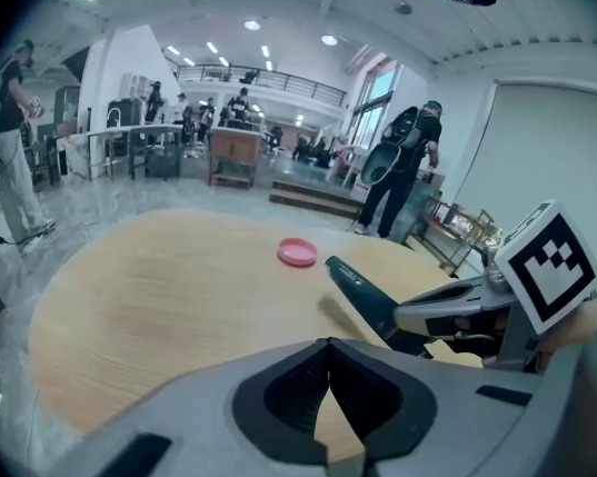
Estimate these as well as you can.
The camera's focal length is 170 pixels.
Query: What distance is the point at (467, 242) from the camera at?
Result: 1148 mm.
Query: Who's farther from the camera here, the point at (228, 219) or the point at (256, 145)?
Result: The point at (256, 145).
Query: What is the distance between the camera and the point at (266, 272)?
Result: 291 mm.
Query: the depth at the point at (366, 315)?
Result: 194 mm.
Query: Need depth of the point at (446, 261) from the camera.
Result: 1230 mm.
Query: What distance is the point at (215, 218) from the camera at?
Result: 420 mm.
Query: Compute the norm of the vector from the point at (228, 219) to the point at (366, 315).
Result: 388 mm.
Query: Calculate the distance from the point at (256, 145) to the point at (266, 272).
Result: 2214 mm.
